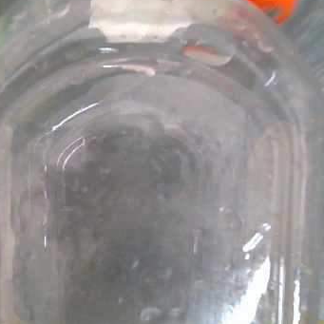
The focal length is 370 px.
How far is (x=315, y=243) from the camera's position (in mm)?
150

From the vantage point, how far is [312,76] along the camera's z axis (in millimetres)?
162

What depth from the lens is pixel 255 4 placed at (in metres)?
0.134

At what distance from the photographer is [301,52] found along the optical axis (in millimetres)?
163
